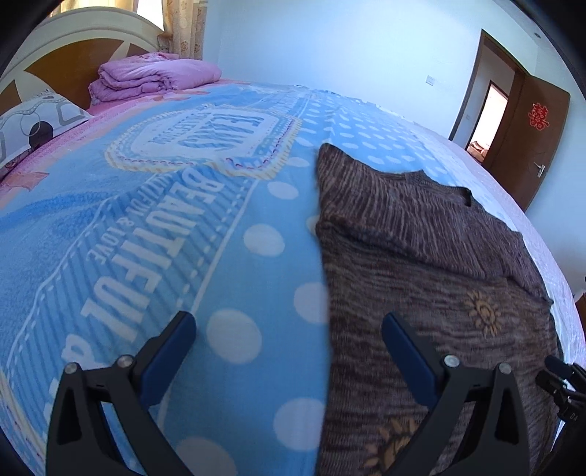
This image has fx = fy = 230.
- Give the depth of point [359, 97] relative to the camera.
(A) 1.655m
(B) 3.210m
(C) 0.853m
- A
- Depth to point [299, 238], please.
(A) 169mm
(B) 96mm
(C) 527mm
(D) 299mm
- A
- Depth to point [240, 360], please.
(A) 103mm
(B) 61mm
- A
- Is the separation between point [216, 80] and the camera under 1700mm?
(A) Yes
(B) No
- A
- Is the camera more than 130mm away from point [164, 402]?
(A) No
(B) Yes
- A
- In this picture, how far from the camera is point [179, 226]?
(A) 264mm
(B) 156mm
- B
